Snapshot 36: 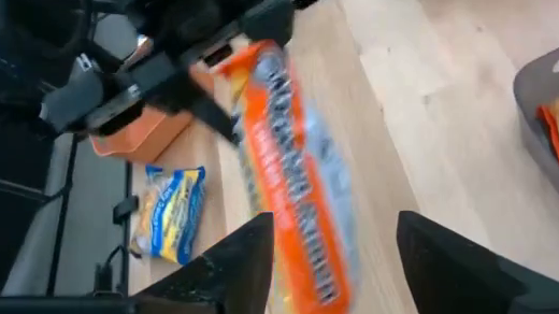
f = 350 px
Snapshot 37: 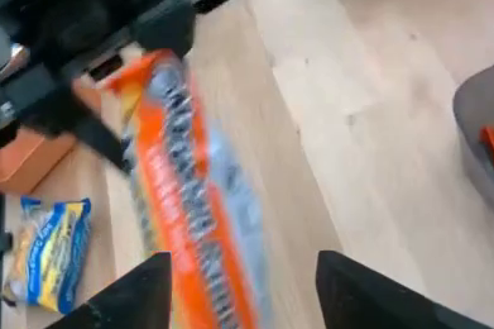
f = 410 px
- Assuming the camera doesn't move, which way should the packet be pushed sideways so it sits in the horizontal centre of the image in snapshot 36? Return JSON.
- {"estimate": "right"}
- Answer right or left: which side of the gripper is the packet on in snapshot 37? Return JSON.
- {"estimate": "left"}
